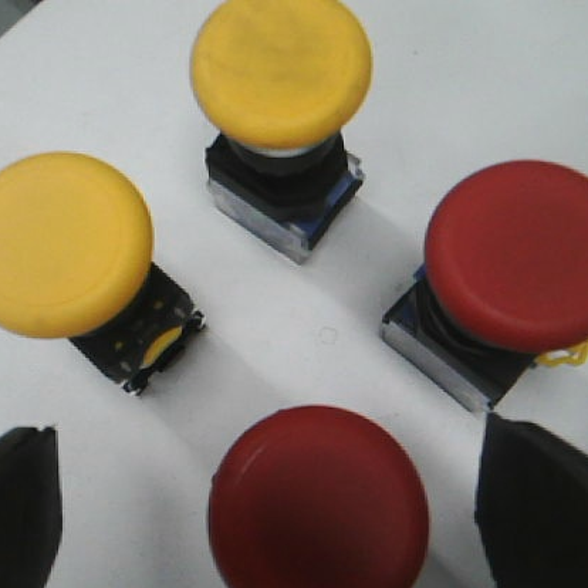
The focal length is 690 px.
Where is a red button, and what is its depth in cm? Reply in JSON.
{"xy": [318, 519], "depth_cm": 12.0}
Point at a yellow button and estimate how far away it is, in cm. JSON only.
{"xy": [57, 233], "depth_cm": 13.5}
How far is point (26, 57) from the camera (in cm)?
23.4
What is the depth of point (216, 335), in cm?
20.6
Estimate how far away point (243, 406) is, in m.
0.200
